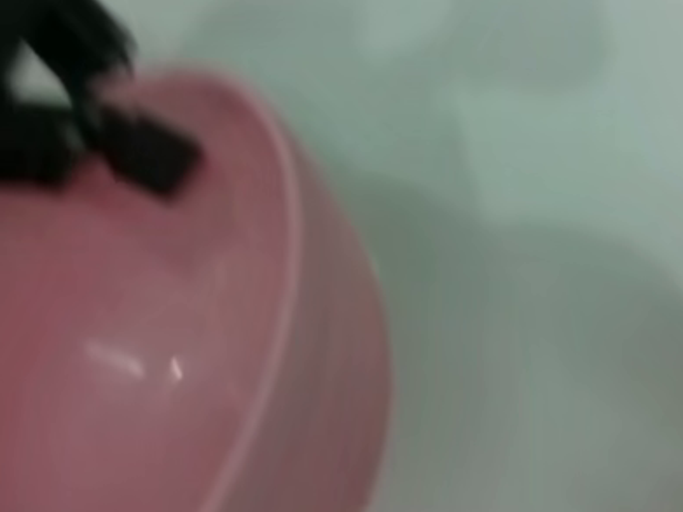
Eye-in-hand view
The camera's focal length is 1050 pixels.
which is deeper point (549,37) or point (627,271)
point (549,37)
Please compute the straight-line distance between point (549,37) and point (411,156). Round it. Say it as you would aloud.
seven centimetres
Distance between point (662,413) and point (465,119) please
Round it. Say it as you would aloud.
fourteen centimetres
If you measured straight from point (680,376) to point (503,130) with a ruler, what would you get? Round it. Say it as you would aloud.
twelve centimetres
Range to point (662,413)? Round it. Say it as you would aloud.
twenty-nine centimetres
